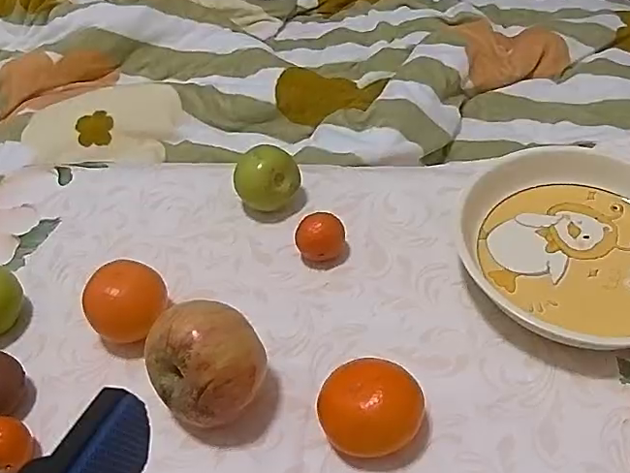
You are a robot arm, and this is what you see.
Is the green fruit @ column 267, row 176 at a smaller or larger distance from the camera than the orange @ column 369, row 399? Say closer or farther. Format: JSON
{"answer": "farther"}
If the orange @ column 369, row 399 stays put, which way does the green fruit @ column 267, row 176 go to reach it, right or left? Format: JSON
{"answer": "right"}
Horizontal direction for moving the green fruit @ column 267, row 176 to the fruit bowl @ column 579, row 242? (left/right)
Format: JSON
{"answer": "right"}
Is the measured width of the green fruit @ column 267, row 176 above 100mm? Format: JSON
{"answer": false}
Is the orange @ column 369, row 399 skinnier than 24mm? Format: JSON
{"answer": false}
